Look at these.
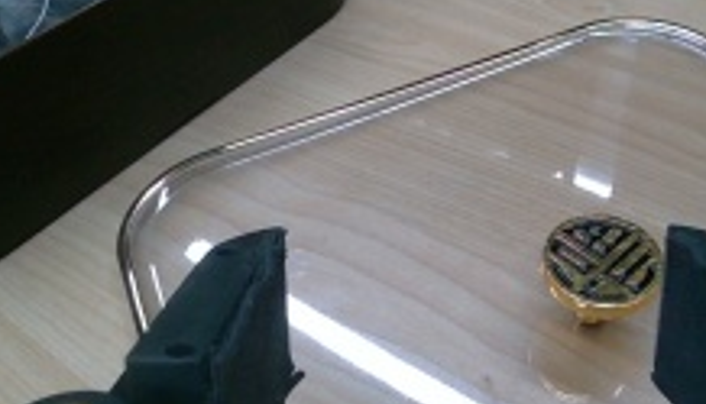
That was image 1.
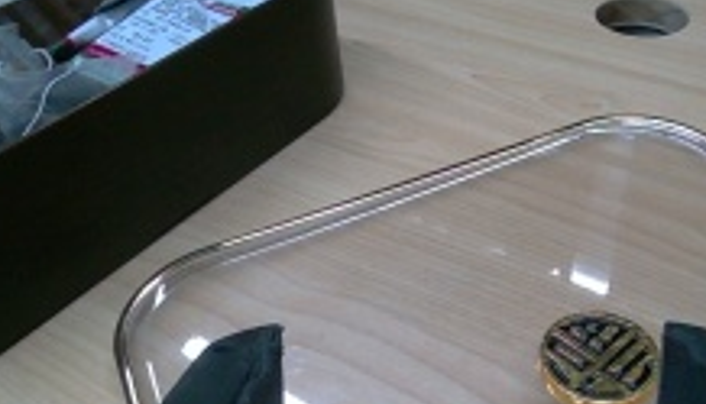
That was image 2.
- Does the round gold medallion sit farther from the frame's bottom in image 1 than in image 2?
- yes
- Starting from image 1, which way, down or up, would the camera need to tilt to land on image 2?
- up
